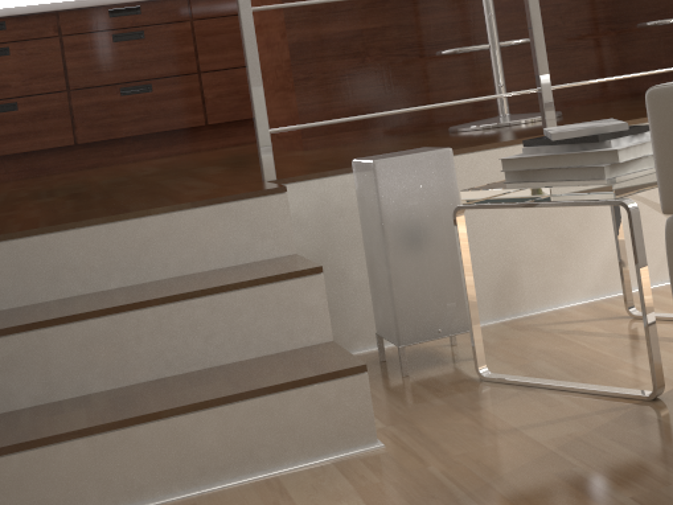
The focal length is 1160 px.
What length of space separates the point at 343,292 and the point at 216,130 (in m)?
3.03

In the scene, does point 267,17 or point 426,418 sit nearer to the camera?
point 426,418

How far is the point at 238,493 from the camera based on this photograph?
6.67 feet

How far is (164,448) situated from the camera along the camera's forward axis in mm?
2051

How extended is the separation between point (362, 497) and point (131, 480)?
406 millimetres

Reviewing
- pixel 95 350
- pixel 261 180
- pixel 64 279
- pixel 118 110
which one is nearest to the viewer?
pixel 95 350

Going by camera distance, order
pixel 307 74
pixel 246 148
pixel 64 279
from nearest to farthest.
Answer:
1. pixel 64 279
2. pixel 307 74
3. pixel 246 148

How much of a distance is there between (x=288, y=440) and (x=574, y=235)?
1.21 metres

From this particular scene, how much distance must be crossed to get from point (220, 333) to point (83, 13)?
360cm

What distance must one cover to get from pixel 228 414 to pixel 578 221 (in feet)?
4.25

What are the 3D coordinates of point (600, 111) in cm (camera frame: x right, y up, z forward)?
(86, 45, 371)

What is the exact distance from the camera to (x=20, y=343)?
87.5 inches

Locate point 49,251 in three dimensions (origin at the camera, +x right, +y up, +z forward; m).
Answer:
(-0.58, 0.01, 2.46)

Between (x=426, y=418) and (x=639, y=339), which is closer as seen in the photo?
(x=426, y=418)

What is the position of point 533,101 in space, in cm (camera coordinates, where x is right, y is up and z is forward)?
(74, 57, 432)

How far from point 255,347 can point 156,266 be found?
1.08 ft

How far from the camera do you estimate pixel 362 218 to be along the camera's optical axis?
2.70m

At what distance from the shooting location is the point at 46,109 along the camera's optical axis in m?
5.53

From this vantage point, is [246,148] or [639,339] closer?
[639,339]

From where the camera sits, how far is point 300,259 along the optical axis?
97.7 inches

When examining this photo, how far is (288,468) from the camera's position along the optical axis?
2100 millimetres

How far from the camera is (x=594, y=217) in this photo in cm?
303

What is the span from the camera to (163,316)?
7.48 feet
